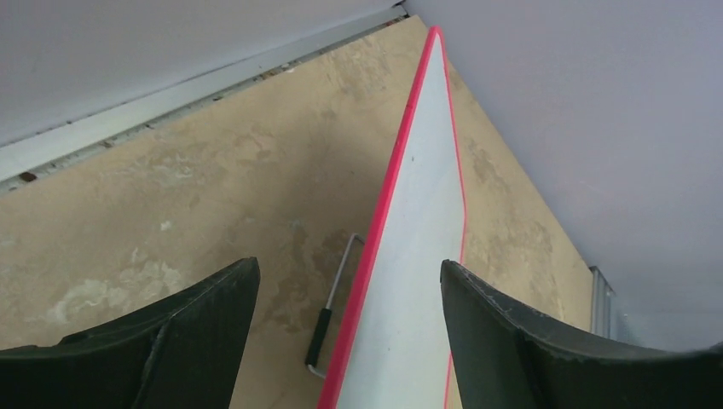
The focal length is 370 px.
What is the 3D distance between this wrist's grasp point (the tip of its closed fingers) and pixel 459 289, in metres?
0.048

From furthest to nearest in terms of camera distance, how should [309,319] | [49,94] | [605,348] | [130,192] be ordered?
[309,319] > [130,192] > [49,94] > [605,348]

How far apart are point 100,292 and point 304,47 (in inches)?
14.29

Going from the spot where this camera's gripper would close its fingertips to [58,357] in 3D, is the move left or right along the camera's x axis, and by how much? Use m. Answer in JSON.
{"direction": "left", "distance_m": 0.037}

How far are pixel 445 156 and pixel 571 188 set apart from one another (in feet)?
1.846

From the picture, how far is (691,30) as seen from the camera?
565 mm

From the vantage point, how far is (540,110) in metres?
0.729

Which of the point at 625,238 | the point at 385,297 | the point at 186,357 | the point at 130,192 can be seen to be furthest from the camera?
the point at 625,238

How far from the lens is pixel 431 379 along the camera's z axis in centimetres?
30.9

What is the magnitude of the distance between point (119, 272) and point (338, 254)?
0.195 meters

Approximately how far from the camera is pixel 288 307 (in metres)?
0.328

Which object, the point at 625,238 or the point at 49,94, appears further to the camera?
the point at 625,238

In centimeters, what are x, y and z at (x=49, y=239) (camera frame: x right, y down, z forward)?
(-20.8, 2.0, 23.7)

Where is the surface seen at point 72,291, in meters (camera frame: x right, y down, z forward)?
(-0.192, 0.055, 0.235)

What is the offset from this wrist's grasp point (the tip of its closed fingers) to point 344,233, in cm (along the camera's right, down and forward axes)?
(-1.7, 0.4, 25.4)

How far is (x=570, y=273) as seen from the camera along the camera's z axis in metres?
0.767

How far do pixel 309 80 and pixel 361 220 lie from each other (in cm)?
18.5

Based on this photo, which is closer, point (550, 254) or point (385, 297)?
point (385, 297)

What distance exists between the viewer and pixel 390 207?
19.8cm

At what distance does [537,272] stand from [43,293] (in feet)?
2.246

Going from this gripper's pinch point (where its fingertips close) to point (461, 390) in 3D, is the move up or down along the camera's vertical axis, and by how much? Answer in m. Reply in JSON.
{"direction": "down", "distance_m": 0.034}

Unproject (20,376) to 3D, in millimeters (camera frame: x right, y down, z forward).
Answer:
(-45, 22, 47)

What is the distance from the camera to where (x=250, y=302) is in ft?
0.459

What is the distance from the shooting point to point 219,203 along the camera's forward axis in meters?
0.321

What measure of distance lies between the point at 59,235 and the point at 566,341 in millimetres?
297

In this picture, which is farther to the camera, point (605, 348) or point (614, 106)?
point (614, 106)

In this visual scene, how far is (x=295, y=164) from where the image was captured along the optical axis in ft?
1.280
